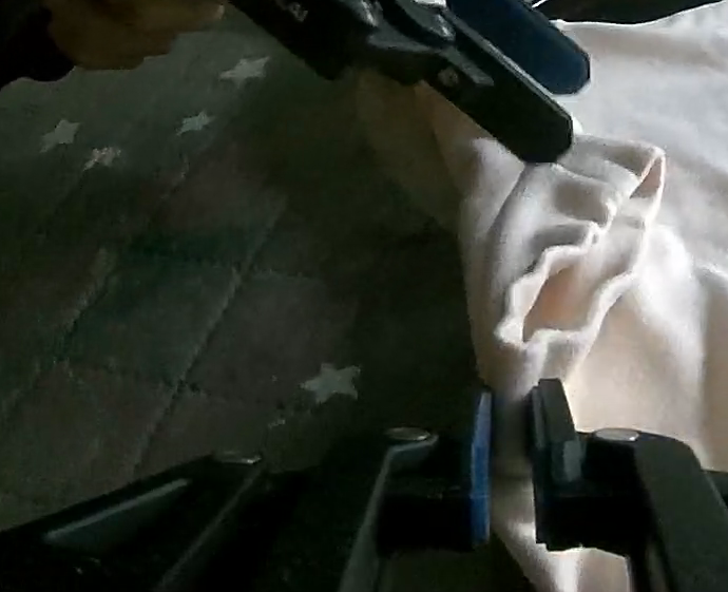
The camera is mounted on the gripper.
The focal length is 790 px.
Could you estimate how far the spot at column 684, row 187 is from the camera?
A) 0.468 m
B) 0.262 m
B)
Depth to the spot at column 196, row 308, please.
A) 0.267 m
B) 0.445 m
A)
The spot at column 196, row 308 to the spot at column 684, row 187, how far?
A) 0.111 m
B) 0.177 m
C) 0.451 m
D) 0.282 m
B)
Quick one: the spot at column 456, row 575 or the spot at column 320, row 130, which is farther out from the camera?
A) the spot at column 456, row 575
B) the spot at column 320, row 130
B)
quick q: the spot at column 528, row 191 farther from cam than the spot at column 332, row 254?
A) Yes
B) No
B)
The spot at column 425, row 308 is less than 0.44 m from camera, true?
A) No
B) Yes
B)
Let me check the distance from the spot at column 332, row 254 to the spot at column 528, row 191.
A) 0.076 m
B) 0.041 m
A)
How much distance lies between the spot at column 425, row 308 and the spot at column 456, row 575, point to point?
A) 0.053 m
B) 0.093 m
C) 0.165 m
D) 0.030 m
B)
